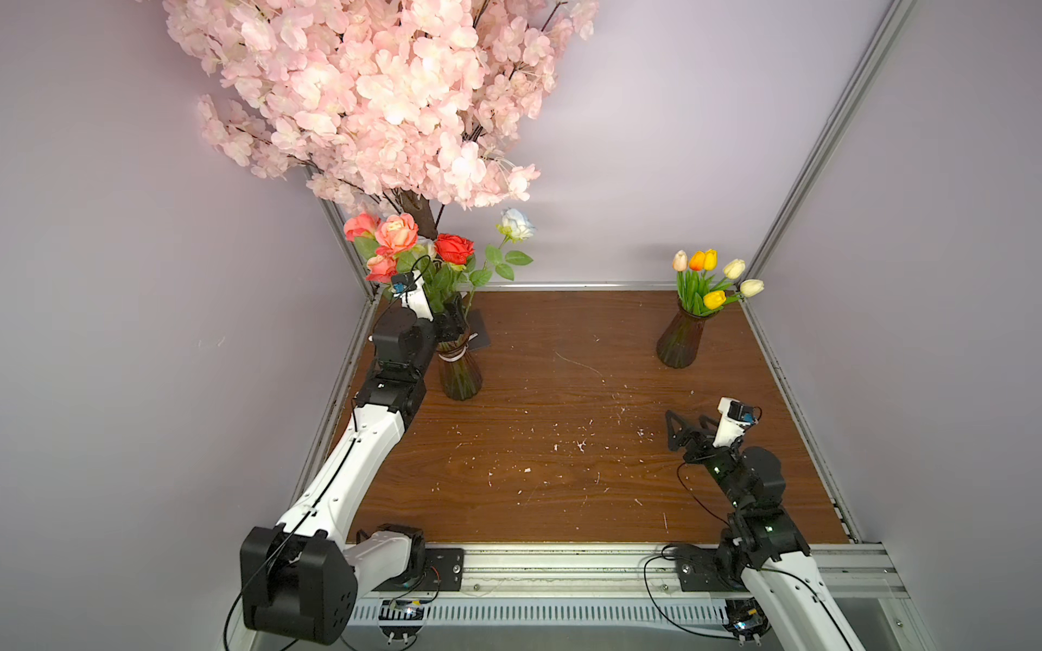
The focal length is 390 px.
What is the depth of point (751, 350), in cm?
109.5
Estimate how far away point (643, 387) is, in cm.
100.3
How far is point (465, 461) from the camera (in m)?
0.89
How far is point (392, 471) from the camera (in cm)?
88.0
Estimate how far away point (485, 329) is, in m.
1.15
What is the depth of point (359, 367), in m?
1.06
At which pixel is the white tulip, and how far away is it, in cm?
(750, 286), 83.1 cm
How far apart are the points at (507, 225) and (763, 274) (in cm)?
84.2
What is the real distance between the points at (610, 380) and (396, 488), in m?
0.57
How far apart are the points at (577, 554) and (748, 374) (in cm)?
63.7
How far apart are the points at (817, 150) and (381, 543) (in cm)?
118.6
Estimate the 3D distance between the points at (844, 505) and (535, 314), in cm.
85.6
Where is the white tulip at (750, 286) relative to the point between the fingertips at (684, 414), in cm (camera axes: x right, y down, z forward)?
14.4, -26.6, 1.4
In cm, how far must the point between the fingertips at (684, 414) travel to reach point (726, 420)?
11.0
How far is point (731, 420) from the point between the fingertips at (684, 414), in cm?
11.8
